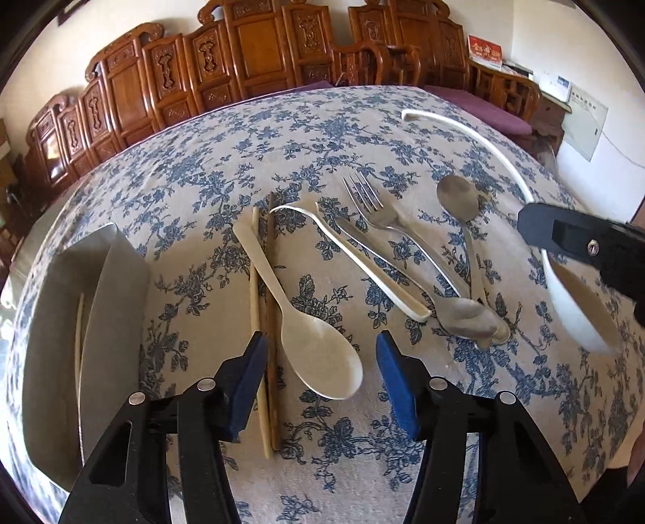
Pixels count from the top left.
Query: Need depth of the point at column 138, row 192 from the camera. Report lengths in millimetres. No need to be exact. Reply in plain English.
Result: About 274 mm from the camera.
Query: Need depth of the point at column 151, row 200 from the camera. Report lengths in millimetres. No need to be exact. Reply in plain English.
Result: About 253 mm from the camera.
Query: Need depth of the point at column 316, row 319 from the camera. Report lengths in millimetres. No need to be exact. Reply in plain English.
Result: About 141 mm from the camera.
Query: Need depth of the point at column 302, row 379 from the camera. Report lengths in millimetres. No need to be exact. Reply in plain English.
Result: About 117 mm from the camera.
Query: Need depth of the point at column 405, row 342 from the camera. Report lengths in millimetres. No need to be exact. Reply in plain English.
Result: About 136 mm from the camera.
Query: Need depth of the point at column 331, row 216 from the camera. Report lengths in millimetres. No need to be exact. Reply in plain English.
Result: About 200 mm from the camera.
